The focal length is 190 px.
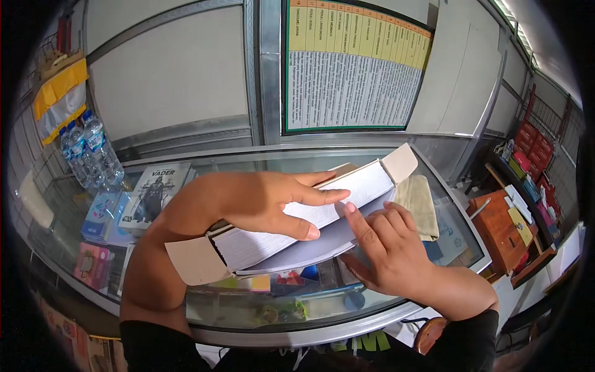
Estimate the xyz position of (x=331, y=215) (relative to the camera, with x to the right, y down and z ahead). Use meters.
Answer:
(0.034, 0.040, 0.201)

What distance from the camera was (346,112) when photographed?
42.84 inches

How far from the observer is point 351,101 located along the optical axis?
3.406ft

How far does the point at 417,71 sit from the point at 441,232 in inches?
41.16

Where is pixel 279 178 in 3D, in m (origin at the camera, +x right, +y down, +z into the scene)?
(-0.018, 0.000, 0.176)

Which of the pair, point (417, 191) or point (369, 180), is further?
point (417, 191)

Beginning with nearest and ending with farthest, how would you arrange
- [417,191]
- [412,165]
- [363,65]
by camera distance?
[412,165] → [417,191] → [363,65]

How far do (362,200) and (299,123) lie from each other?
0.935 meters

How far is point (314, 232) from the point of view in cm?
18.0

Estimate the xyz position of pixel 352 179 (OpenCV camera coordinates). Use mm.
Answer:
(66, 2, 234)

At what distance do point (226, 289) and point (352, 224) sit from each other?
11.21 inches

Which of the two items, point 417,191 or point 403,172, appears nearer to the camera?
point 403,172

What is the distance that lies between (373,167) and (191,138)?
3.745 ft

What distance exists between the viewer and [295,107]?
3.301 ft

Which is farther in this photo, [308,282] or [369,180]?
[308,282]

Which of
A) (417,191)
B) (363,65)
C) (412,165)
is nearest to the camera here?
(412,165)

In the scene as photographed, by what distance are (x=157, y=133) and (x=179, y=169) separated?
85.3cm

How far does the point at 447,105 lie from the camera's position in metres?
1.093

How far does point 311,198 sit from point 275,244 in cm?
5.7

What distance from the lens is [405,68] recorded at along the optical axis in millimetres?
897

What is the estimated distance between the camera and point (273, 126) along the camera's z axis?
1031 mm

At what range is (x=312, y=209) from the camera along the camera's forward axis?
0.200 meters

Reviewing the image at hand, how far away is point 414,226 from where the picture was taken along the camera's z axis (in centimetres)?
18.5
